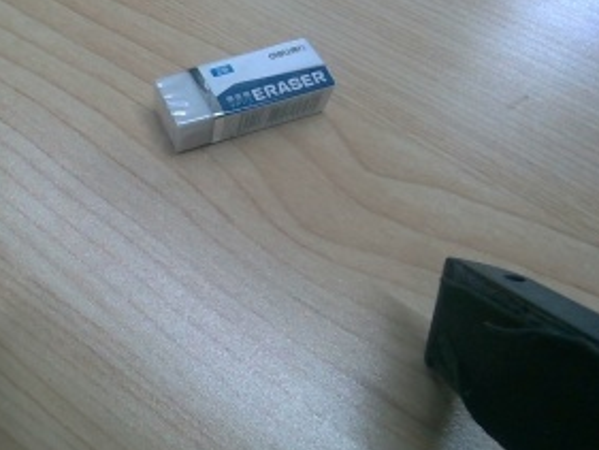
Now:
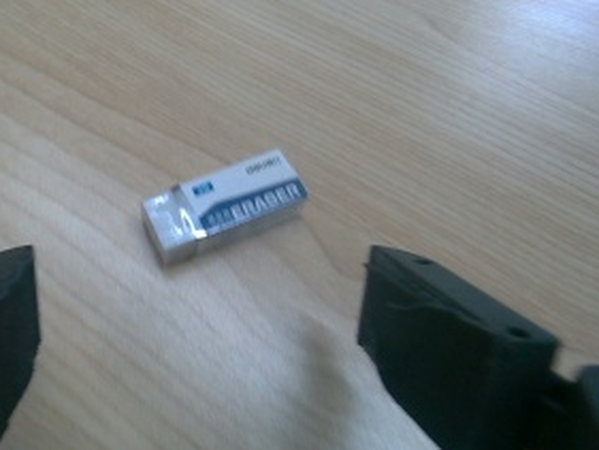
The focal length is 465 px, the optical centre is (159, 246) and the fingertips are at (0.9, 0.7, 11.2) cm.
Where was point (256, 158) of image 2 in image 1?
[280, 46]
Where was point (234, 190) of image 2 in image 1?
[255, 73]
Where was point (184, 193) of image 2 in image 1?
[202, 74]
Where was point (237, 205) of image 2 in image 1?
[259, 88]
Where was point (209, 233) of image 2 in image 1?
[228, 112]
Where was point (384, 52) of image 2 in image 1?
out of view
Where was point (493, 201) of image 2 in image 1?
[530, 109]
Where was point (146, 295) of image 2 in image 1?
[155, 179]
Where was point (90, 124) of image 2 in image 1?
[101, 18]
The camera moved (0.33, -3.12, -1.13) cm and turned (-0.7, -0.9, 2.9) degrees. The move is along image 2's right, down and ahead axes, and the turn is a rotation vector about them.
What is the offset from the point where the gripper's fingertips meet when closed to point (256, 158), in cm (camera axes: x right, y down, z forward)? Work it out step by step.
Same point in image 1: (280, 46)
Lens distortion: small
With the camera's turn undone = (280, 46) rotated by (0.7, 0.9, -2.9) degrees = (278, 32)
Shift in y = 32 − 158 = -126 px
Pixels from centre = 32 − 246 = -214 px
Depth = (focal length × move down − pixels from centre × move ahead) / shift = (465 × (-3.12) − (-214) × (-1.13)) / (-126) = (-1450.8 − 241.82) / (-126) = -1692.62 / (-126) = 13.4 cm
Right of the camera = (x − centre x) × depth / focal length = (256 − 159) × 13.4 / 465 = 2.8 cm
Down from the camera = (y − centre y) × depth / focal length = (158 − 246) × 13.4 / 465 = -2.5 cm
From the fingertips = (right, down, depth) − fingertips = (2.8, -2.5, 13.4) − (0.9, 0.7, 11.2) = (1.9, -3.2, 2.2) cm
Between the fingers? no
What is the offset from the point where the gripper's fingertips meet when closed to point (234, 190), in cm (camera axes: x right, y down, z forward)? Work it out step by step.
Same point in image 1: (255, 73)
Lens distortion: small
With the camera's turn undone = (255, 73) rotated by (0.7, 0.9, -2.9) degrees = (254, 61)
Shift in y = 61 − 190 = -129 px
Pixels from centre = 61 − 246 = -185 px
Depth = (focal length × move down − pixels from centre × move ahead) / shift = (465 × (-3.12) − (-185) × (-1.13)) / (-129) = (-1450.8 − 209.05) / (-129) = -1659.85 / (-129) = 12.9 cm
Right of the camera = (x − centre x) × depth / focal length = (234 − 159) × 12.9 / 465 = 2.1 cm
Down from the camera = (y − centre y) × depth / focal length = (190 − 246) × 12.9 / 465 = -1.6 cm
From the fingertips = (right, down, depth) − fingertips = (2.1, -1.6, 12.9) − (0.9, 0.7, 11.2) = (1.2, -2.3, 1.7) cm
Between the fingers? no
